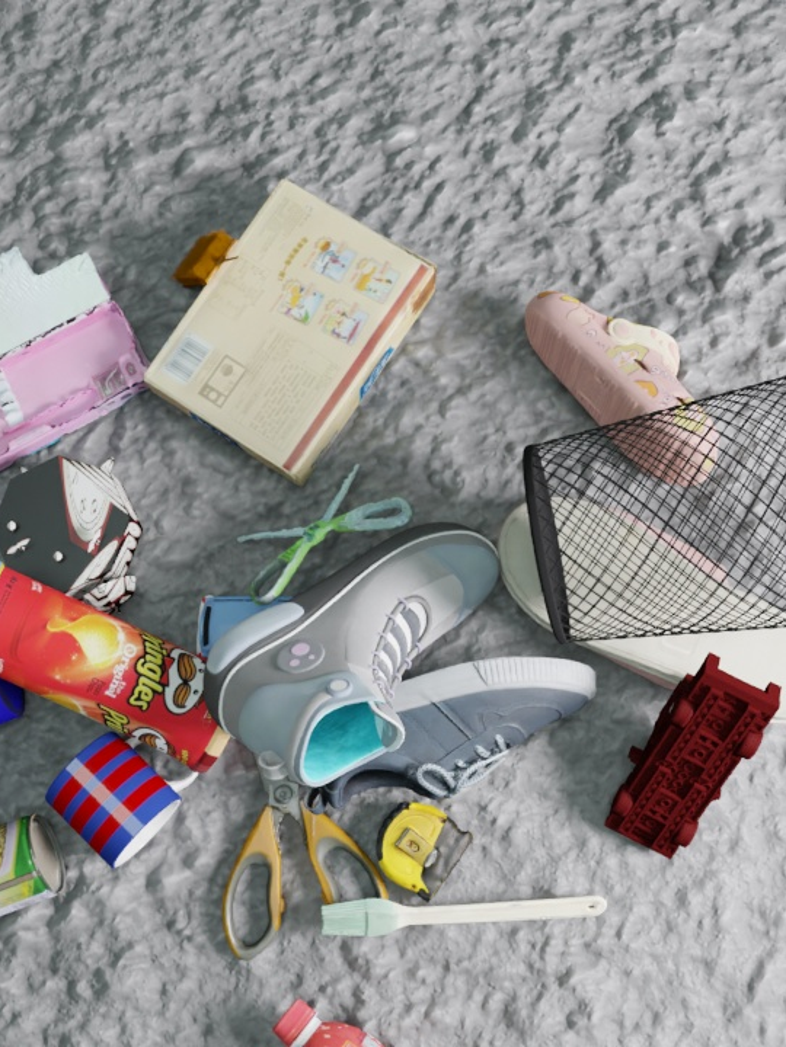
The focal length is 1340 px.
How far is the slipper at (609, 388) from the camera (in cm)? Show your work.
Opposite edges: (543, 291), (708, 476)
Physical size parallel to the image plane ≈ 19.5 cm
Apparent size = √((708 - 543)² + (476 - 291)²) = 248 px
Distance from the camera = focal length · physical size / apparent size = 1340 · 19.5 / 248 = 105.4 cm
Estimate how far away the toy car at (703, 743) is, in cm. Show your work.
Opposite edges: (744, 680), (632, 840)
Physical size parallel to the image plane ≈ 14.3 cm
Apparent size = √((744 - 632)² + (840 - 680)²) = 195 px
Distance from the camera = focal length · physical size / apparent size = 1340 · 14.3 / 195 = 98.3 cm
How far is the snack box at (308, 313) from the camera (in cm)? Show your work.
Opposite edges: (360, 222), (221, 433)
Physical size parallel to the image plane ≈ 20.8 cm
Apparent size = √((360 - 221)² + (433 - 222)²) = 253 px
Distance from the camera = focal length · physical size / apparent size = 1340 · 20.8 / 253 = 110.2 cm
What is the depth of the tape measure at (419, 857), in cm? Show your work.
Opposite edges: (442, 810), (392, 881)
Physical size parallel to the image plane ≈ 6.7 cm
Apparent size = √((442 - 392)² + (881 - 810)²) = 87 px
Distance from the camera = focal length · physical size / apparent size = 1340 · 6.7 / 87 = 103.2 cm
